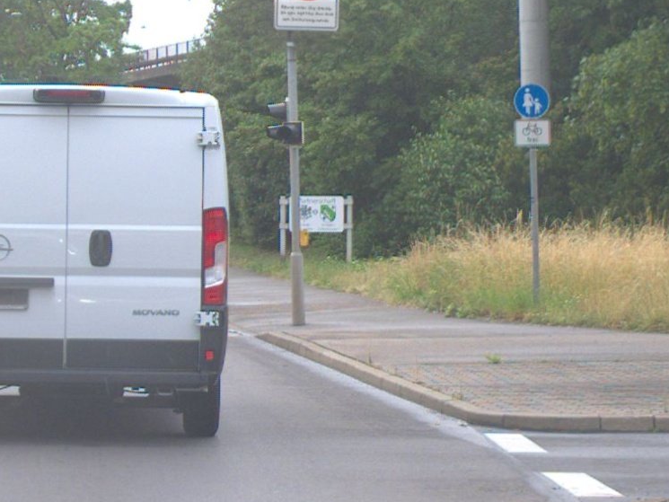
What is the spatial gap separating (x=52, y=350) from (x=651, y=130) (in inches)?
1265

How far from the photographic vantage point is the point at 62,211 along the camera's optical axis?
59.9 ft

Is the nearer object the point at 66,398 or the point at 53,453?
the point at 53,453

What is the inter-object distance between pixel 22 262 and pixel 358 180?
39944mm

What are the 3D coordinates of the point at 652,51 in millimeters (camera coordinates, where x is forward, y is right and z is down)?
(48681, 4971, -3107)

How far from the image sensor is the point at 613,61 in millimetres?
49250

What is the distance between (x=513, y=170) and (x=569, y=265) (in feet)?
53.0

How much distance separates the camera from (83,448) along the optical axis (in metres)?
18.0

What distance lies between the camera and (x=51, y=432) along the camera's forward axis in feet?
60.9

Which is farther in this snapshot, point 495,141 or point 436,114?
point 436,114

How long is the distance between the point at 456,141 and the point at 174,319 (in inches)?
1446

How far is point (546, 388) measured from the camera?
22445mm

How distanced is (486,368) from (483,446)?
621 centimetres

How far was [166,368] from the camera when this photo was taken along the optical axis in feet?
59.9

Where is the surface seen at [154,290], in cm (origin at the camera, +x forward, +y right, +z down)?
(1832, -107, 23)

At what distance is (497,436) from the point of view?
62.7 ft

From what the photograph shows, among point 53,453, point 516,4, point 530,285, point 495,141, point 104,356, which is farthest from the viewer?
point 516,4

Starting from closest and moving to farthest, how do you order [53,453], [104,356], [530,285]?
[53,453] → [104,356] → [530,285]

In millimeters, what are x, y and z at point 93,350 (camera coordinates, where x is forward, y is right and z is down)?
(18328, -1434, 590)

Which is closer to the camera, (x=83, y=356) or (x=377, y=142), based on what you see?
(x=83, y=356)

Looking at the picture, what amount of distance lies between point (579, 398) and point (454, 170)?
112 feet

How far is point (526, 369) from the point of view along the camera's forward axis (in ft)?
80.7

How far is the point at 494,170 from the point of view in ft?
176
